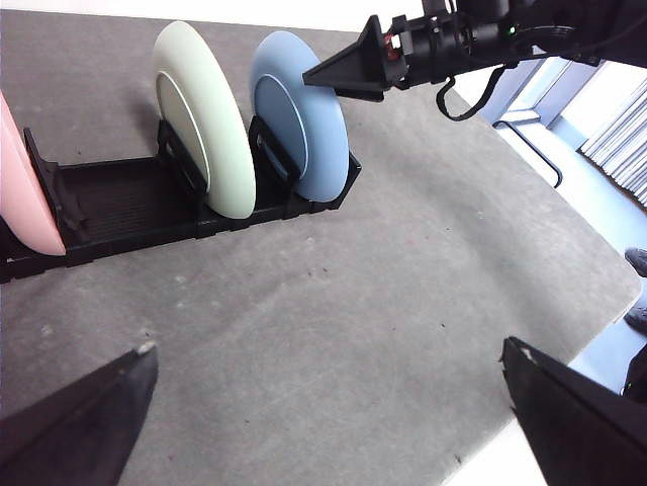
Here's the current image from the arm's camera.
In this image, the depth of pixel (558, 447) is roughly 9.6 cm.
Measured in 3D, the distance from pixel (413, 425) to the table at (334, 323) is 13.3 cm.
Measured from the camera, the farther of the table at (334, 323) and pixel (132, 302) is the table at (334, 323).
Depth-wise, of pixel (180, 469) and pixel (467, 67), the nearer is pixel (180, 469).
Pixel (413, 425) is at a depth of 47.2 cm.
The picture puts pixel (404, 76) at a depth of 43.2 cm.
